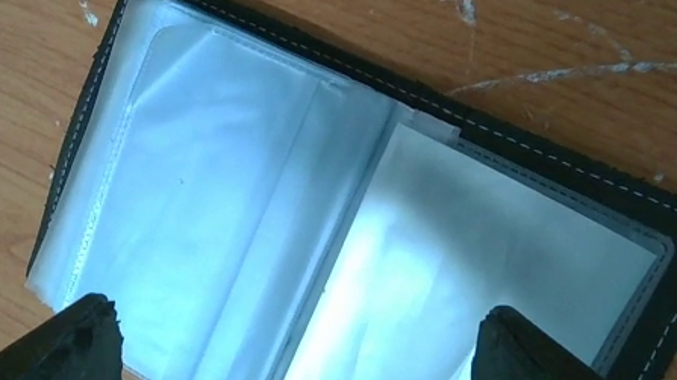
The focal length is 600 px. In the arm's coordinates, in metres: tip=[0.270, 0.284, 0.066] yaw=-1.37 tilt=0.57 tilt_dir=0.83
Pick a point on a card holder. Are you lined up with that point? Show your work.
Card holder: pixel (303, 227)
Spot straight below the gripper: (372, 257)
Gap right in the picture ≈ -0.017 m
Gap up in the picture ≈ 0.006 m
Picture right, in the arm's axes = (cos(yaw), sin(yaw)) = (cos(-1.37), sin(-1.37)) = (0.199, -0.980)
Picture up, in the arm's axes = (-sin(yaw), cos(yaw)) = (0.980, 0.199)
Move = gap right * picture right + gap up * picture up = -0.017 * (0.199, -0.980) + 0.006 * (0.980, 0.199) = (0.002, 0.018) m
Target = tip + move = (0.270, 0.284) + (0.002, 0.018) = (0.272, 0.302) m
Length of the move = sqrt(0.002^2 + 0.018^2) = 0.018 m
Lined up (within 0.02 m)? 0.018 < 0.02, so yes
